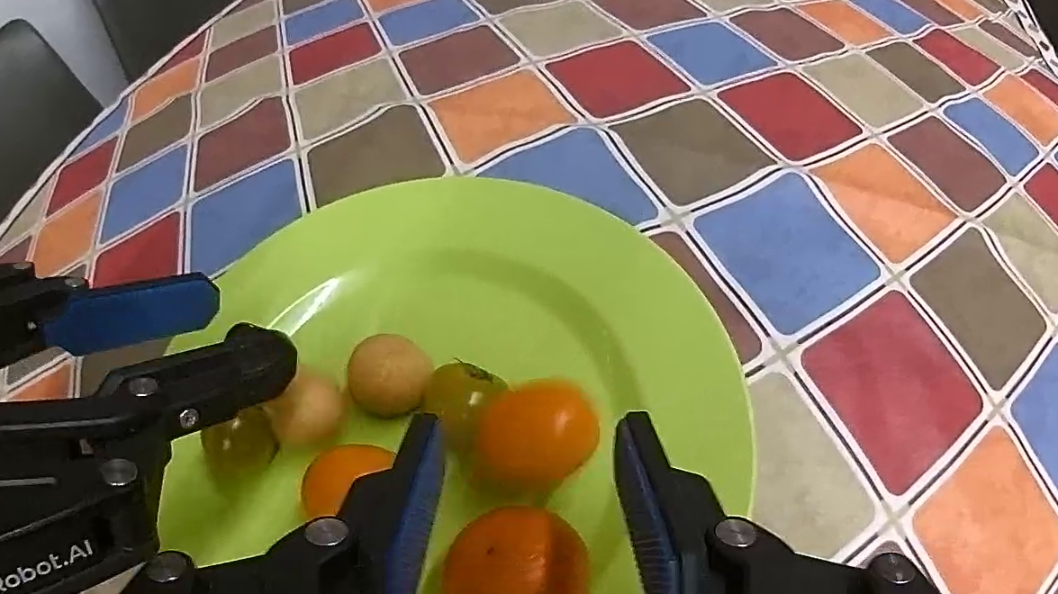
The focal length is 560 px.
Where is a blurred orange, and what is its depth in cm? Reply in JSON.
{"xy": [536, 436], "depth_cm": 15.1}
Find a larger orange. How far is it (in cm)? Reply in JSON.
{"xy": [516, 575], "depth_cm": 12.1}
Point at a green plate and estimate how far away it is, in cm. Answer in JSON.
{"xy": [521, 217], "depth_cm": 22.1}
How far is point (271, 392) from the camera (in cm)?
13.5
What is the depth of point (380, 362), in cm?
17.4
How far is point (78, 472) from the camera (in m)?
0.065
